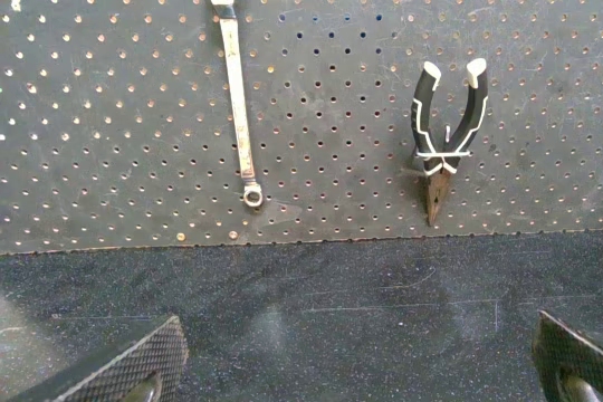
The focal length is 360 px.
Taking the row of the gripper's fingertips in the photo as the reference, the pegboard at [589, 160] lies above it.
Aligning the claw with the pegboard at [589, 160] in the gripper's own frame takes 9 inches to the right and 2 inches down.
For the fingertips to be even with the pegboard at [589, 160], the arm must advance 11 inches.
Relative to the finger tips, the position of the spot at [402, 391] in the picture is lower.
